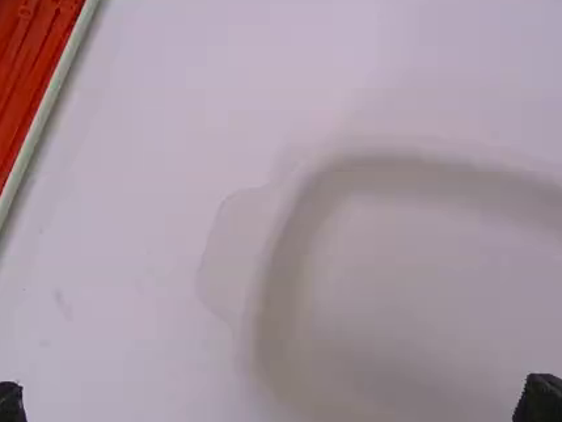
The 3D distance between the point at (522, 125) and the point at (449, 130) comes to 38 mm.
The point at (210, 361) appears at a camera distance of 258 mm.
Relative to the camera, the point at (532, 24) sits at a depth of 291 mm.
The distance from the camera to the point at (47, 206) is 291 mm.
